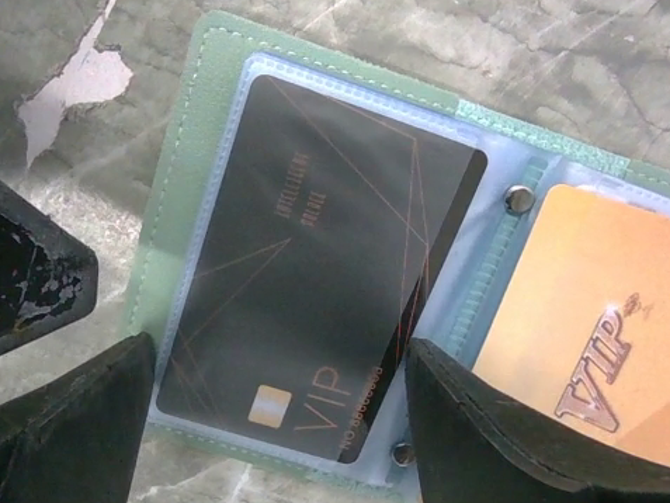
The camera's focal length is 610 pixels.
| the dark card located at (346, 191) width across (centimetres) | 6 |
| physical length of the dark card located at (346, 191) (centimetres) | 9 |
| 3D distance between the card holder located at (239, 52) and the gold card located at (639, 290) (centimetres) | 11 |
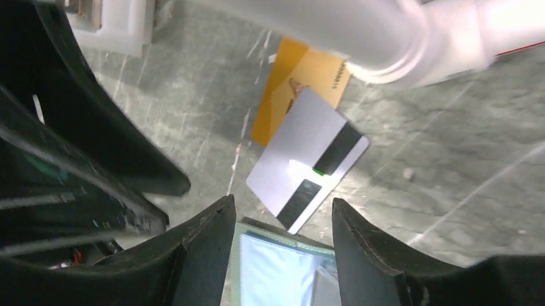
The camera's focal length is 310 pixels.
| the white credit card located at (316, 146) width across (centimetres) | 5 |
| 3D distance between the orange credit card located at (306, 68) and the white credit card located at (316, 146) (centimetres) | 5 |
